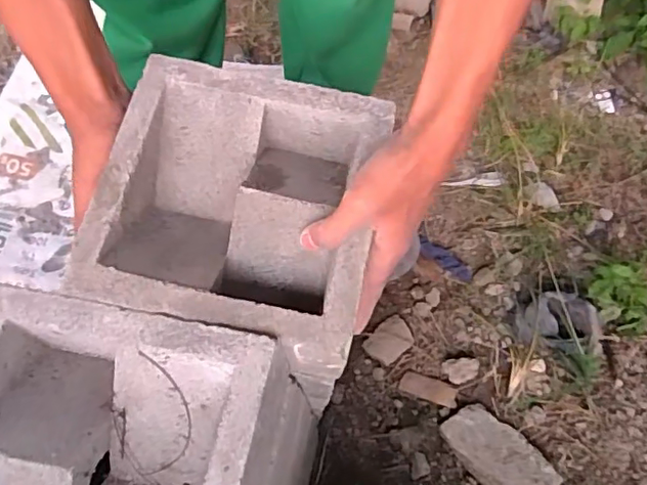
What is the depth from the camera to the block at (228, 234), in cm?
44.4
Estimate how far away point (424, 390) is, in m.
0.830
